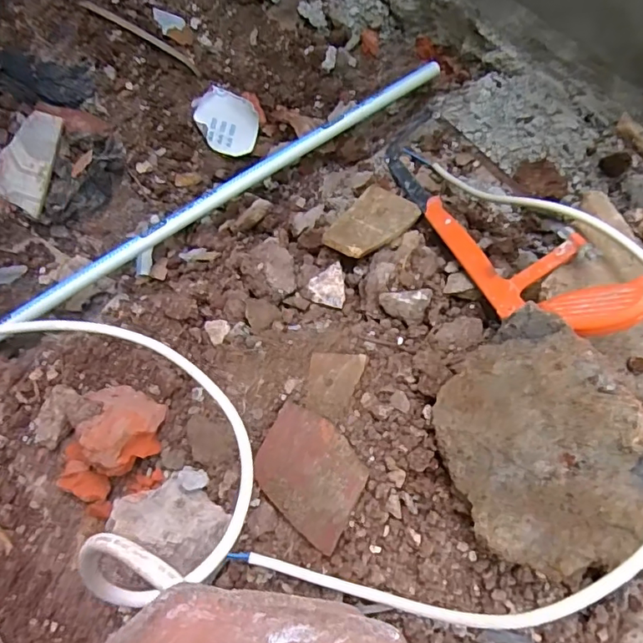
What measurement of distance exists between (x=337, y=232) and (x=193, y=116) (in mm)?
362

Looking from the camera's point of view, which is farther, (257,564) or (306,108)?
(306,108)

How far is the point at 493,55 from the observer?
0.79 m

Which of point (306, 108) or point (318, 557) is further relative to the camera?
point (306, 108)

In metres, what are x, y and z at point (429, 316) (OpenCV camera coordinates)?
(0.111, -0.006, 0.543)

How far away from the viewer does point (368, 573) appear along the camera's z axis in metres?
0.47

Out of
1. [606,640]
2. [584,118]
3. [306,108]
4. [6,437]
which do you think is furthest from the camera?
[306,108]

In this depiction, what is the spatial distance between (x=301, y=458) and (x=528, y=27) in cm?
65.9

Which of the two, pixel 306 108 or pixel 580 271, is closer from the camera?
pixel 580 271

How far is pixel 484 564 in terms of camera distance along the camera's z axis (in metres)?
0.46

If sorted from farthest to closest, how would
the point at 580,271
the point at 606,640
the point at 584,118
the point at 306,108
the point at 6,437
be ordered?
the point at 306,108
the point at 584,118
the point at 6,437
the point at 580,271
the point at 606,640

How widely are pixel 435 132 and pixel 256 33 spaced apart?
0.33m

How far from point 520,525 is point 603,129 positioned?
58.5 cm

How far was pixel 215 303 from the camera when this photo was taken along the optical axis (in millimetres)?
588

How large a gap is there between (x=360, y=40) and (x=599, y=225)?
574 mm

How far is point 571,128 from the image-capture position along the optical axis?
0.73m

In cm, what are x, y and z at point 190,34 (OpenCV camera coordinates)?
(-19.7, -43.3, 79.6)

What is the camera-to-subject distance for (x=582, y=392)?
401mm

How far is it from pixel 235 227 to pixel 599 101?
20.40 inches

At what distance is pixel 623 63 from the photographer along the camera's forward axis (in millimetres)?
652

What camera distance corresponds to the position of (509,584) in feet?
1.47

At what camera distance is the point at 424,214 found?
63.4 centimetres

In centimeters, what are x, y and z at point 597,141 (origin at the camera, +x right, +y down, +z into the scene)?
(38.3, -25.0, 73.2)
